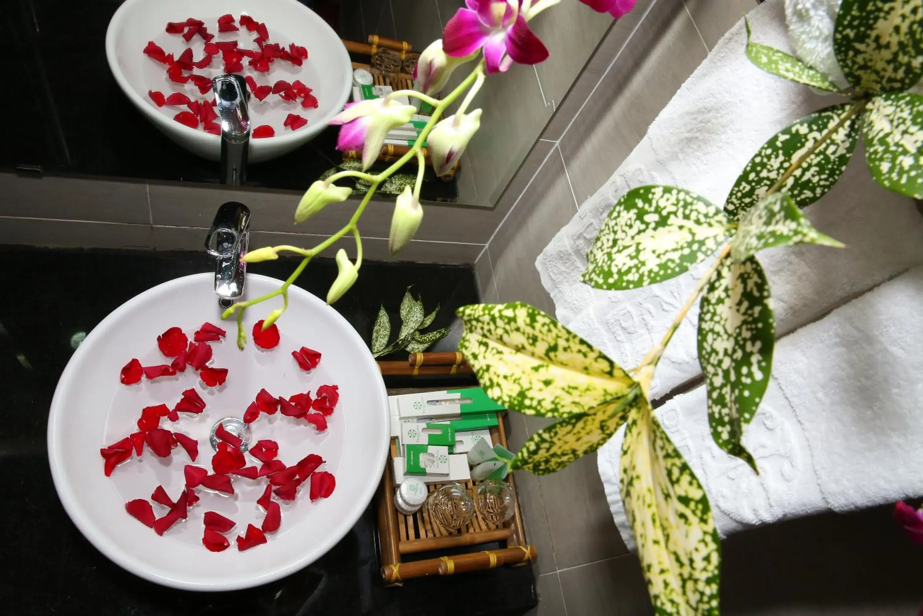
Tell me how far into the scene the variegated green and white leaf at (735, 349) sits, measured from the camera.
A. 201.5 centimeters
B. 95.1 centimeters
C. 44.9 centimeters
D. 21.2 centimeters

C

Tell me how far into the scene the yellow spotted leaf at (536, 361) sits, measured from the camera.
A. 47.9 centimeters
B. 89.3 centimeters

A

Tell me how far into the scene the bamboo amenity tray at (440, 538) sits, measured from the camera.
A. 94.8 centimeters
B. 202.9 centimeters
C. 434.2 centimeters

A

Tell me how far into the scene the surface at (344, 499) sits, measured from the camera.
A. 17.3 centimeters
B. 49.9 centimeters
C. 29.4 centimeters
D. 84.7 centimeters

D

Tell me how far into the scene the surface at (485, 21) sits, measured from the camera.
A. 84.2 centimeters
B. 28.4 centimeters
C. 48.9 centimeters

C

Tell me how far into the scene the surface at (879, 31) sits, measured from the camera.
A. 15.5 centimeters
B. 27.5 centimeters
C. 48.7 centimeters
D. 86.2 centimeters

C

